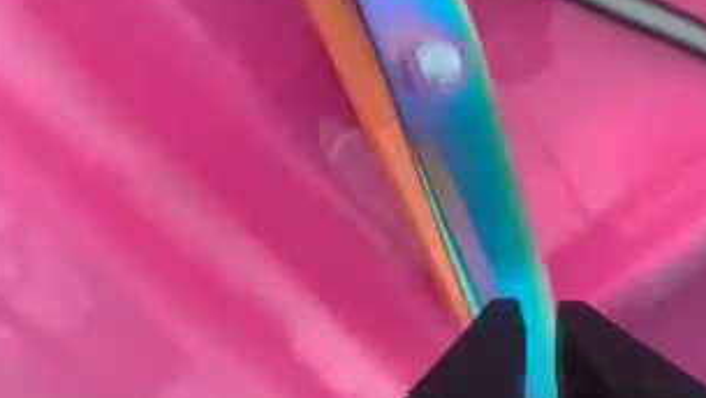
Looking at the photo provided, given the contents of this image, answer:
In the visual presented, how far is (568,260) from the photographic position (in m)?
0.172

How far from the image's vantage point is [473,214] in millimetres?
120

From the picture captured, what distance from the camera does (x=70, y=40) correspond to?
0.145 m

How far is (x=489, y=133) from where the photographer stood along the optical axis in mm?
116

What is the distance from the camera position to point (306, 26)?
145 mm

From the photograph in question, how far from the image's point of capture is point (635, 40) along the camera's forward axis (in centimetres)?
15.2

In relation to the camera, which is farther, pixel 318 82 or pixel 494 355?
pixel 318 82

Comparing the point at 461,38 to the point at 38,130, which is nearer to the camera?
the point at 461,38

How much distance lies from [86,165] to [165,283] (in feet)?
0.097

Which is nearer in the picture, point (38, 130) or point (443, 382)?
point (443, 382)

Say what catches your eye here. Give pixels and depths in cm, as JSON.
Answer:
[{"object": "purple-handled scissors", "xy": [424, 38], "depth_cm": 11.1}]

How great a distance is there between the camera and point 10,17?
14.3cm

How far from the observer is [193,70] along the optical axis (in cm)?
14.8

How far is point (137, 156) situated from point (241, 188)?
0.81 inches

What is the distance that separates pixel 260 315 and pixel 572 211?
2.92 inches

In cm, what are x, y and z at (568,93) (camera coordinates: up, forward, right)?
(2.3, 15.6, 4.6)

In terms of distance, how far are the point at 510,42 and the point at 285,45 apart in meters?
0.045

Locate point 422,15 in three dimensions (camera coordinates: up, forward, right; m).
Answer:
(0.027, 0.110, 0.010)
